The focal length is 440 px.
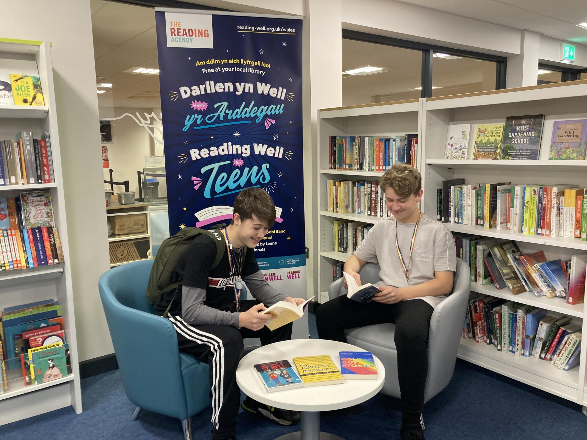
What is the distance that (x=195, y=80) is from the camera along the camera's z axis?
9.36 feet

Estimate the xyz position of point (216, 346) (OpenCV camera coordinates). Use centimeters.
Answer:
(-33, 54, 190)

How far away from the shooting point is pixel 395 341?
6.91 ft

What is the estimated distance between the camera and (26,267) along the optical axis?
2.28 metres

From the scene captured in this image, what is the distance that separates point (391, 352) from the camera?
85.7 inches

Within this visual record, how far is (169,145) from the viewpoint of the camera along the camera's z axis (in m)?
2.82

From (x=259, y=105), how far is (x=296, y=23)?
2.10ft

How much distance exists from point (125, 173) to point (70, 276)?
36.3 inches

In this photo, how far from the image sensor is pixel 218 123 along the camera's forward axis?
295 cm

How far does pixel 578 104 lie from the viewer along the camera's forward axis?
2371 mm

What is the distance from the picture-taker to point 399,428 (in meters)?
2.23

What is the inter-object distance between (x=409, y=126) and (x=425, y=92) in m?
1.90

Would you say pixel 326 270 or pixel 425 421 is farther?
pixel 326 270

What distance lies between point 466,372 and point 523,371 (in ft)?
1.37

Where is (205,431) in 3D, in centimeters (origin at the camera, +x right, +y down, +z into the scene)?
(-44, 106, 223)

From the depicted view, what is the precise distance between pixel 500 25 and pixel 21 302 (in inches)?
223

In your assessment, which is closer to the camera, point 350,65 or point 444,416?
point 444,416

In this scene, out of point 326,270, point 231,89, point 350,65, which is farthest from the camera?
point 350,65

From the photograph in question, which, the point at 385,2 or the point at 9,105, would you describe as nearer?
the point at 9,105

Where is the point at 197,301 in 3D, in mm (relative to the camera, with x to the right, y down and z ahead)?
(-425, 359, 1960)

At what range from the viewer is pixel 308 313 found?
12.5 ft

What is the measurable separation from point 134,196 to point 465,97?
2.23 m

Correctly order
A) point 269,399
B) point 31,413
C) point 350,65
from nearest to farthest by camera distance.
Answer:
point 269,399
point 31,413
point 350,65
